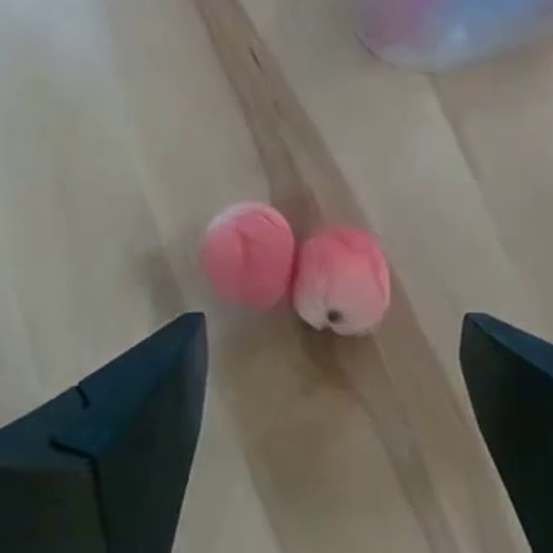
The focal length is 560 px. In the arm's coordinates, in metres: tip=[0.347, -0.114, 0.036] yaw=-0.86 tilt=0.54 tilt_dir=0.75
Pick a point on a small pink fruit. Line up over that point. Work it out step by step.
Small pink fruit: pixel (342, 277)
Going straight down, the gripper lands at: (344, 341)
Offset right in the picture ~ 0.000 m
Offset up in the picture ~ 0.015 m
Picture right, in the arm's axes = (cos(yaw), sin(yaw)) = (cos(-0.86), sin(-0.86)) = (0.652, -0.758)
Picture up, in the arm's axes = (-sin(yaw), cos(yaw)) = (0.758, 0.652)
Move = offset right * picture right + offset up * picture up = 0.000 * (0.652, -0.758) + 0.015 * (0.758, 0.652) = (0.011, 0.010) m
Target = tip + move = (0.347, -0.114) + (0.011, 0.010) = (0.358, -0.104) m
Distance to move = sqrt(0.011**2 + 0.010**2) = 0.015 m
Already lined up (within 0.02 m)? 0.015 < 0.02, so yes
